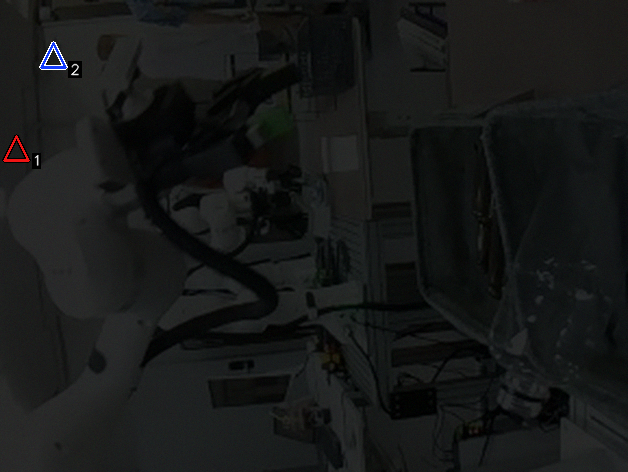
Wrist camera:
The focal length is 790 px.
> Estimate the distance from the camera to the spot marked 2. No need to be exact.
212 inches
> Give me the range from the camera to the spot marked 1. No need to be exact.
199 inches
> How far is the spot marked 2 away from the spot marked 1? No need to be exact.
31 inches
